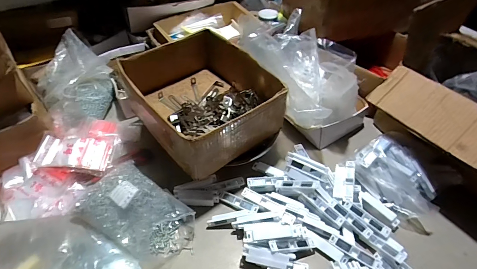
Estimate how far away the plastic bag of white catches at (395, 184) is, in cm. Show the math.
Endpoints: (356, 153), (431, 233)
Real size ≈ 23.0 cm
Size in the image = √((431 − 356)² + (233 − 153)²) = 110 px
Focal length ≈ 300 px
Distance = focal length × real size ÷ size in the image = 300 × 23.0 ÷ 110 = 62.7 cm
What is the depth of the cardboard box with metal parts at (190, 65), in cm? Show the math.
Endpoints: (152, 48), (225, 165)
Real size ≈ 31.3 cm
Size in the image = √((225 − 152)² + (165 − 48)²) = 138 px
Distance = focal length × real size ÷ size in the image = 300 × 31.3 ÷ 138 = 68.0 cm
